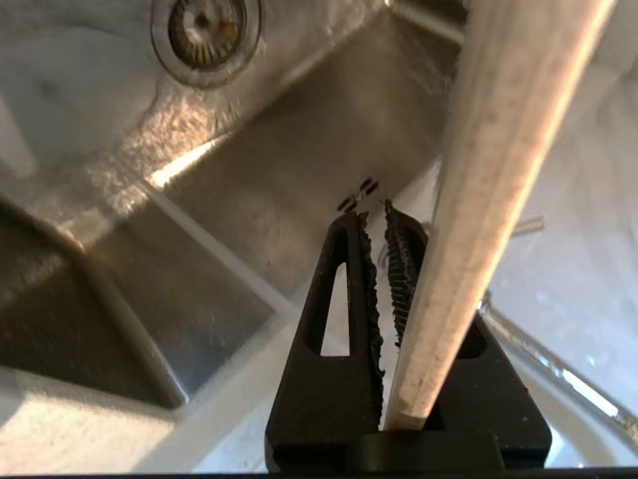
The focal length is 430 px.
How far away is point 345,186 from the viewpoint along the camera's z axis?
433 millimetres

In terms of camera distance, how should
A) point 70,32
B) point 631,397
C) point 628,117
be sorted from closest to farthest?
point 70,32, point 631,397, point 628,117

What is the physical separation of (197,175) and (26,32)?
0.189 meters

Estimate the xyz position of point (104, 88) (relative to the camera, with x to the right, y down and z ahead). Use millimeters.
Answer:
(-182, -128, 367)

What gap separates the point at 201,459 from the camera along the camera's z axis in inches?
16.42

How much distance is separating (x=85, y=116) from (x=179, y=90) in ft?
0.289

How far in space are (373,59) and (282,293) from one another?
0.978 feet

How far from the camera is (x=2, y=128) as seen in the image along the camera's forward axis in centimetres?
33.0

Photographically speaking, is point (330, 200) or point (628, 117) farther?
point (628, 117)

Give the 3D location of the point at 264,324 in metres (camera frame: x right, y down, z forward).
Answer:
(-0.049, 0.077, 0.387)

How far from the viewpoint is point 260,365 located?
15.21 inches

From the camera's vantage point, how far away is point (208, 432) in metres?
0.391

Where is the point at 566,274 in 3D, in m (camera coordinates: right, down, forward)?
(0.269, 0.038, 0.452)

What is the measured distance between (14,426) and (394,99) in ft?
1.401

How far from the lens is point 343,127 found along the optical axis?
46.4 cm

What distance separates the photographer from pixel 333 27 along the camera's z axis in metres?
0.500

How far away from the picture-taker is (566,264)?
17.97 inches

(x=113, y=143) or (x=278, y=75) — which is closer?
(x=113, y=143)

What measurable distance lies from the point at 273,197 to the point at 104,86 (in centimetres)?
17.6

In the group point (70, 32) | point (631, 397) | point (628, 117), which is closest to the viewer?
point (70, 32)

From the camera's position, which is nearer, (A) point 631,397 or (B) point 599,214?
(A) point 631,397

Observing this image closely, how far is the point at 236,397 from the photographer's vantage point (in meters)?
0.388

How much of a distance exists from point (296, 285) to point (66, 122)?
238mm
